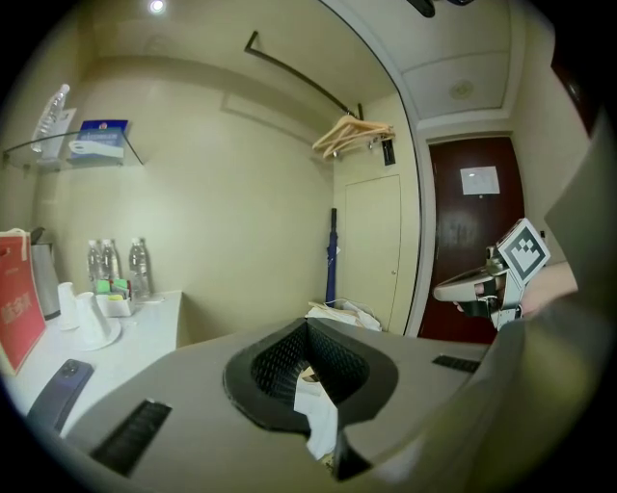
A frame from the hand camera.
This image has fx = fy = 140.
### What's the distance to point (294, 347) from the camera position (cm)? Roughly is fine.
9 centimeters

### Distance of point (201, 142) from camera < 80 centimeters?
yes

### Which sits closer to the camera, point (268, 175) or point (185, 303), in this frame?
point (185, 303)

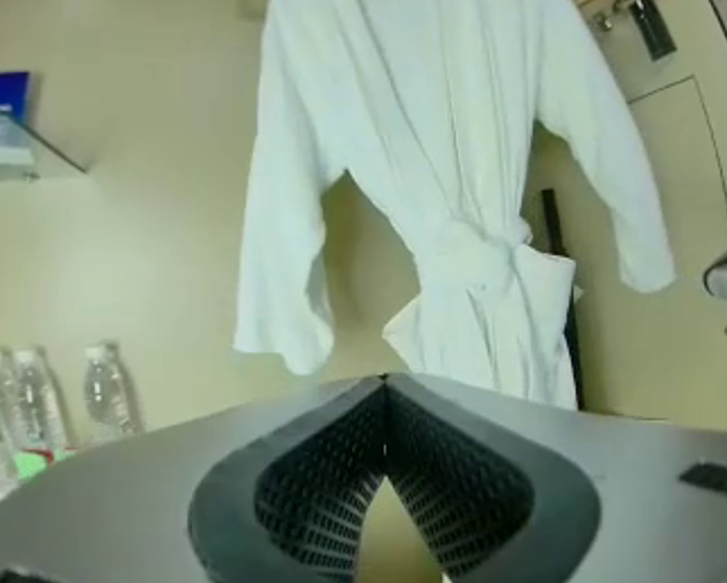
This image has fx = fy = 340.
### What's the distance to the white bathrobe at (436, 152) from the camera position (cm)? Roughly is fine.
42 centimeters

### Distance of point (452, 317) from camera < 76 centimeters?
yes

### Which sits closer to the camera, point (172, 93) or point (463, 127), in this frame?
point (463, 127)

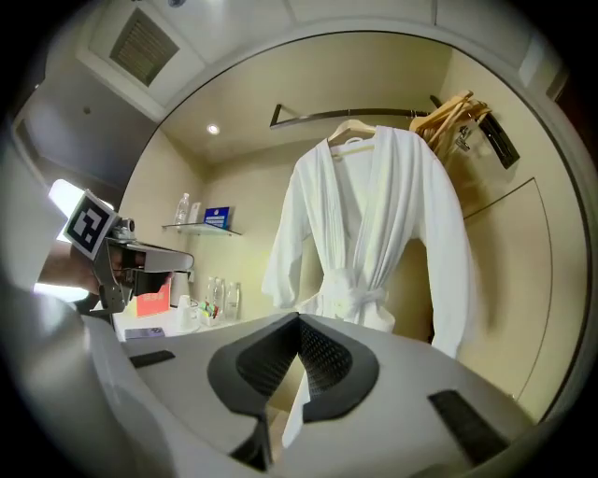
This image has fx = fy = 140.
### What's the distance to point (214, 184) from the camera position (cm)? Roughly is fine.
100 centimeters

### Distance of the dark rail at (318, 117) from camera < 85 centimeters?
yes

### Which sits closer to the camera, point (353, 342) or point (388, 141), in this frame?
point (353, 342)

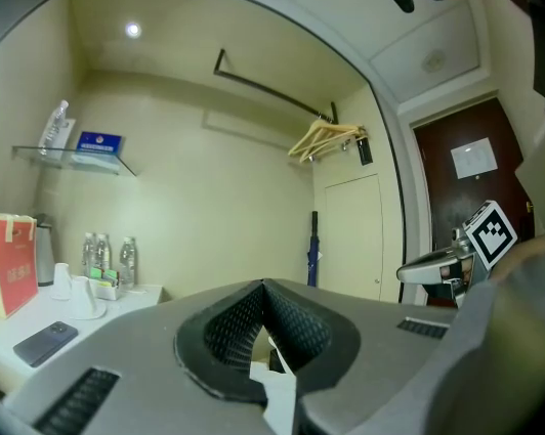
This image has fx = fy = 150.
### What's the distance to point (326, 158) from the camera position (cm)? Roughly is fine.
101 centimeters

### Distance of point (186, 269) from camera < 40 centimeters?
no

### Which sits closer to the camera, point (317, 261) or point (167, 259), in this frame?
point (167, 259)

